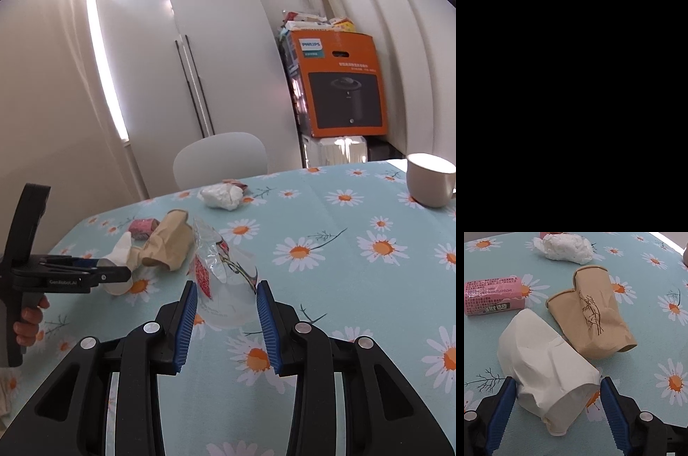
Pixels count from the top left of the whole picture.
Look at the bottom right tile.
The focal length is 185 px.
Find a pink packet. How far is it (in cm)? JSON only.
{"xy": [492, 297], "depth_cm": 16.5}
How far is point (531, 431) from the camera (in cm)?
12.2
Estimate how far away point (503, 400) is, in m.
0.09
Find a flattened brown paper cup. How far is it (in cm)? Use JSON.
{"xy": [593, 316], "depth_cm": 14.1}
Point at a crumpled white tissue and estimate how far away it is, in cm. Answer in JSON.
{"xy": [565, 247], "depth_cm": 24.0}
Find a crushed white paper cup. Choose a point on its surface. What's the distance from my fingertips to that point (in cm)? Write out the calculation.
Where the fingertips would meet: at (556, 382), depth ≈ 13.1 cm
Crushed white paper cup: at (545, 361), depth ≈ 11.1 cm
Ahead = object depth - fingertip depth = 11.1 - 13.1 = -2.0 cm
Right of the fingertips ≈ -0.7 cm
Down from the fingertips ≈ -1.9 cm
Straight-line distance = sqrt(ahead^2 + right^2 + down^2) = sqrt((-2.0)^2 + (-0.7)^2 + (-1.9)^2) = 2.8 cm
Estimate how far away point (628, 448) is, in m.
0.06
